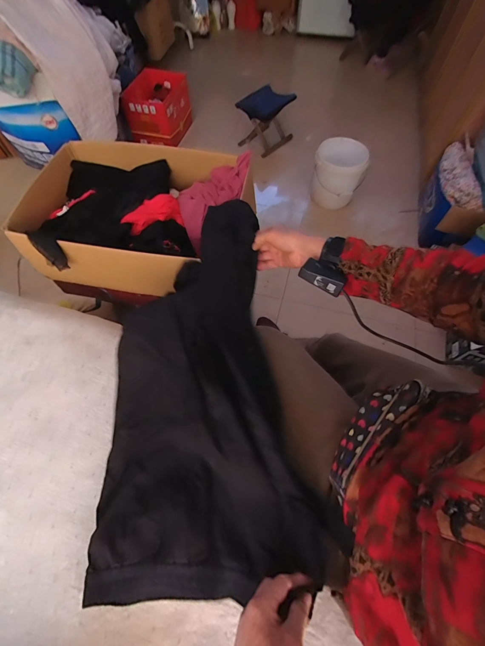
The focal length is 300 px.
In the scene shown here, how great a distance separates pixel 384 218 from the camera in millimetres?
1524

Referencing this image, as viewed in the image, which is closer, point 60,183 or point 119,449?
point 119,449

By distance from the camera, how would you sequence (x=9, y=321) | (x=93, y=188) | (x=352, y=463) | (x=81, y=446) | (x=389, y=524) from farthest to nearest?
(x=93, y=188), (x=9, y=321), (x=81, y=446), (x=352, y=463), (x=389, y=524)

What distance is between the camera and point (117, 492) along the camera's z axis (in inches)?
17.69

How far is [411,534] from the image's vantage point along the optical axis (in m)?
0.26

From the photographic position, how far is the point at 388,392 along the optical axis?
0.41 m

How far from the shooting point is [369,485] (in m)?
0.31

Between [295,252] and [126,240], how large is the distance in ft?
1.21

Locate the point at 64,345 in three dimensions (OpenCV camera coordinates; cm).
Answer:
(-34.2, 4.4, 57.1)

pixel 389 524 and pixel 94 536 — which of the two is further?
pixel 94 536

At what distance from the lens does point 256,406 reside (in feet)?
1.43

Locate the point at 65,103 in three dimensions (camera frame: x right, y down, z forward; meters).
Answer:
(-0.763, -0.948, 1.279)

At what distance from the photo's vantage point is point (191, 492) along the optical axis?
17.89 inches

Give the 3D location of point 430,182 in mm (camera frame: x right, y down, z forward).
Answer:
(853, -636, 1345)

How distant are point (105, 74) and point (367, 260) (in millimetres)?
1564

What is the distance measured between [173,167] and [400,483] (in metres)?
0.79

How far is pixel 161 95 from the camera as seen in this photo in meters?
1.72

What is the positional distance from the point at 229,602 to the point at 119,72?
7.148ft

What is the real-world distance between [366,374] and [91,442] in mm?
530

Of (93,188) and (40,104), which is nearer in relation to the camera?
(93,188)

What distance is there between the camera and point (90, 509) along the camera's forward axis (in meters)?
0.45

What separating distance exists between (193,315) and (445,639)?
427 millimetres

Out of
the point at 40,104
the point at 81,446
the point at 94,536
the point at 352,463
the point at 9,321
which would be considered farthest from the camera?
the point at 40,104
